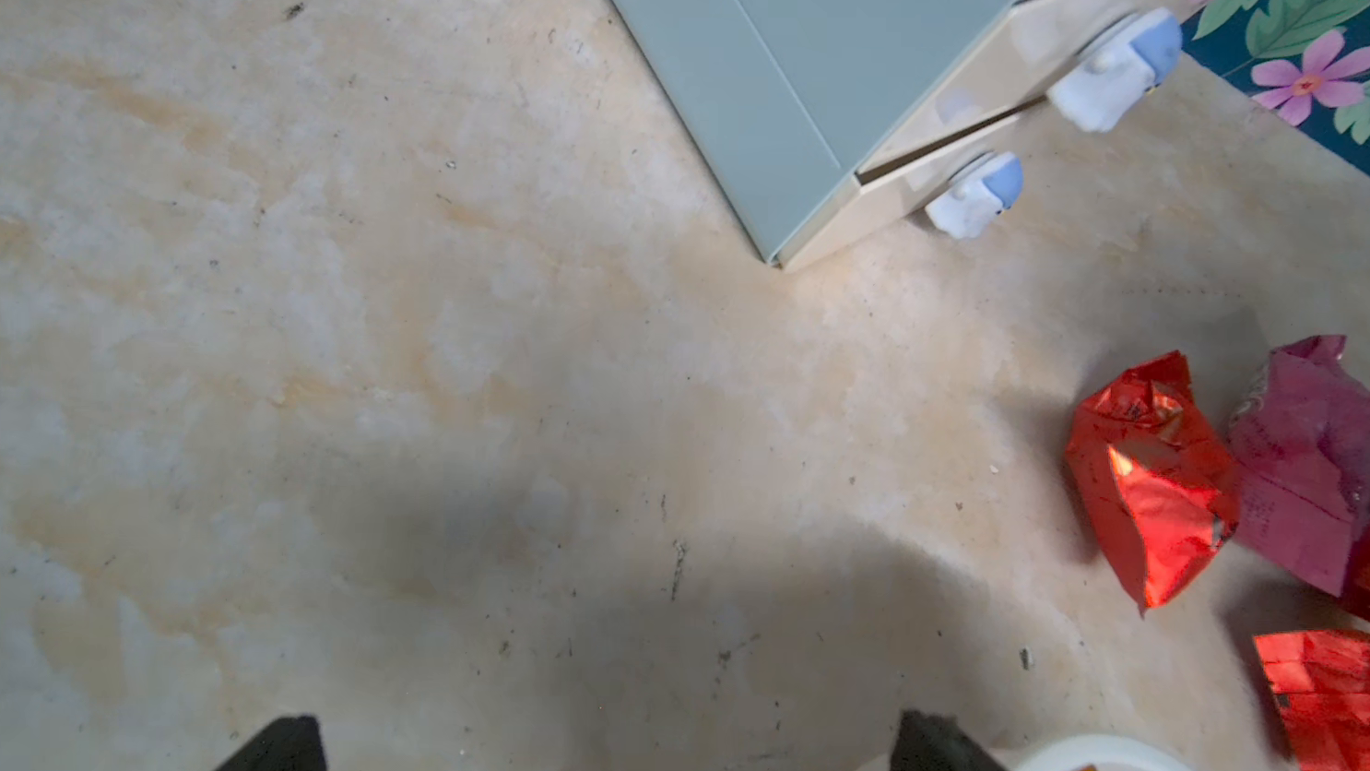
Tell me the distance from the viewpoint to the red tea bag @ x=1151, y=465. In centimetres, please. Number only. 20.2
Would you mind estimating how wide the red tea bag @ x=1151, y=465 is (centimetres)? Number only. 5.2
